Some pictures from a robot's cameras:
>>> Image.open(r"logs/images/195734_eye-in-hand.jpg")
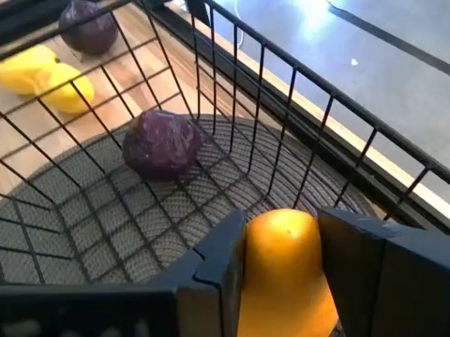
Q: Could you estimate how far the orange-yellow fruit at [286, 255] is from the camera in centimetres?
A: 9.0 cm.
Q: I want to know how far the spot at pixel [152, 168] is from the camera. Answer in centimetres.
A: 25.5 cm.
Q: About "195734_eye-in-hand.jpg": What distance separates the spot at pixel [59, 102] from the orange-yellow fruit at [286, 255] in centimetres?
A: 32.8 cm.
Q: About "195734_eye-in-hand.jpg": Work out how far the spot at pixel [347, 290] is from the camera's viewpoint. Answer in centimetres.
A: 6.9 cm.
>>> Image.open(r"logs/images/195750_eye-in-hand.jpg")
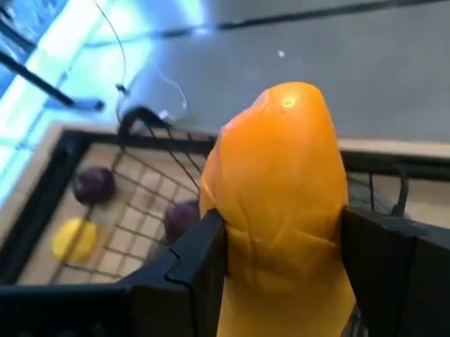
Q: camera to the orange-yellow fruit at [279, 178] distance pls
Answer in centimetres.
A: 8.9 cm.
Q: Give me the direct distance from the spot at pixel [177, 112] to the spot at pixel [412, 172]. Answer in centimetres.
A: 174.0 cm.
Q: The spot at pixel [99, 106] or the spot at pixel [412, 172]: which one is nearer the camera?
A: The spot at pixel [412, 172].
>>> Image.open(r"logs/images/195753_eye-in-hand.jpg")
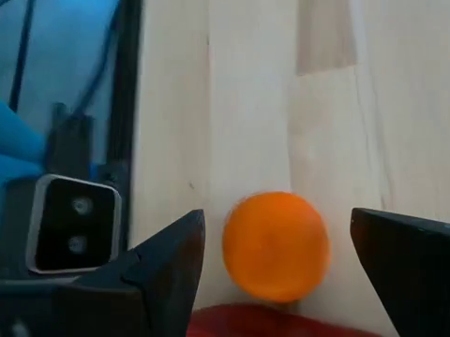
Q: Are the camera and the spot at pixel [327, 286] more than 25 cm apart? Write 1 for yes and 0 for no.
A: 0
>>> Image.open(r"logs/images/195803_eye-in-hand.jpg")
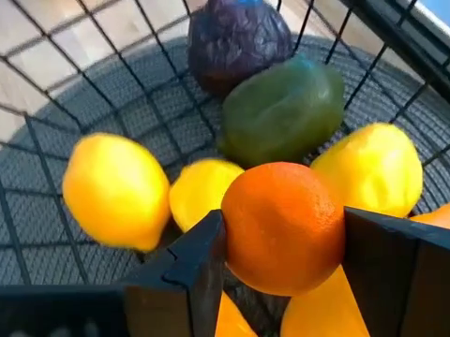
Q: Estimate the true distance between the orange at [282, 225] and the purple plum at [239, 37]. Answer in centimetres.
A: 11.5 cm.
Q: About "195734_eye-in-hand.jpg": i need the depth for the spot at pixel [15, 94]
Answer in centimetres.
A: 39.2 cm.
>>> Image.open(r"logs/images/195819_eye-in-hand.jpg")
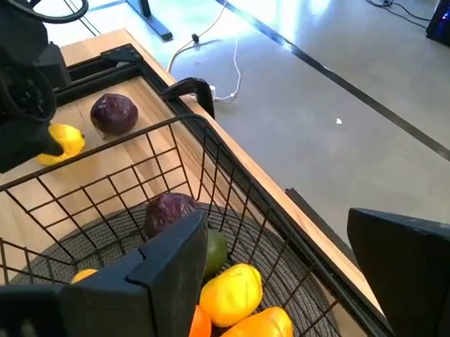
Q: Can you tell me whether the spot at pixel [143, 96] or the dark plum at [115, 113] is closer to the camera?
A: The dark plum at [115, 113].
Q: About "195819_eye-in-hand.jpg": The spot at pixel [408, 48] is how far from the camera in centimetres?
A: 218.9 cm.
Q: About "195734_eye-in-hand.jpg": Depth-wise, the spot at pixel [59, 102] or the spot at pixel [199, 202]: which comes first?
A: The spot at pixel [199, 202].
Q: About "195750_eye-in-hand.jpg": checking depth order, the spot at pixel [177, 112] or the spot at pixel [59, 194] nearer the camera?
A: The spot at pixel [59, 194].
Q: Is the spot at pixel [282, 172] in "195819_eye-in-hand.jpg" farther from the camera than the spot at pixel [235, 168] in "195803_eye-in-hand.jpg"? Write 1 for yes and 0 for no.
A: 1
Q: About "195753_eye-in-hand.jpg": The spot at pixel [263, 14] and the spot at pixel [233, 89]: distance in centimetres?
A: 4.8 cm.
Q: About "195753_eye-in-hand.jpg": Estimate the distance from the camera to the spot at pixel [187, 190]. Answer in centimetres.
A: 16.8 cm.
